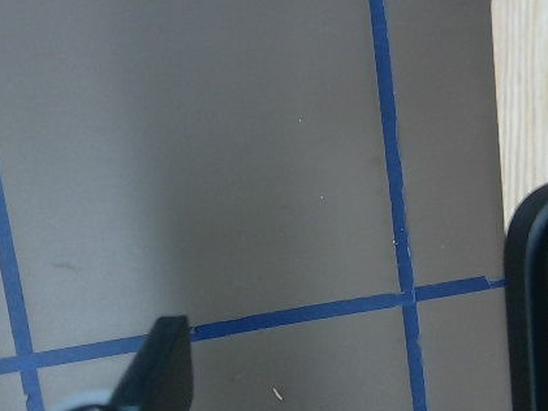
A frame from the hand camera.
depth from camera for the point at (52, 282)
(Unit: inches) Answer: 14.6 inches
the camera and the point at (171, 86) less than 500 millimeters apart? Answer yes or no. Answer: Yes
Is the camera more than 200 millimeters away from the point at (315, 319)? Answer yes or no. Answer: Yes
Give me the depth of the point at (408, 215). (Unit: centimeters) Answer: 37.4 centimeters
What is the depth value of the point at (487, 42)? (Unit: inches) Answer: 14.2 inches
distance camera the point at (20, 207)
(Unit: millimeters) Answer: 363 millimeters
